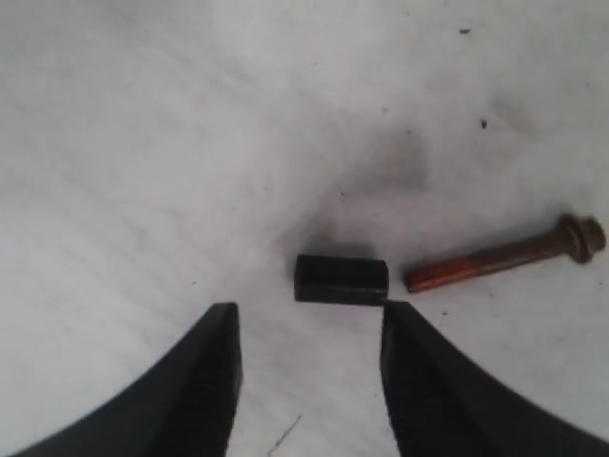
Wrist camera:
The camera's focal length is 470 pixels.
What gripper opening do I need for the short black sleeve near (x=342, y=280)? 17 mm
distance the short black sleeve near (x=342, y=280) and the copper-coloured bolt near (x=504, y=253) 67 mm
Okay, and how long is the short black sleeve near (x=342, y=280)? 35 mm
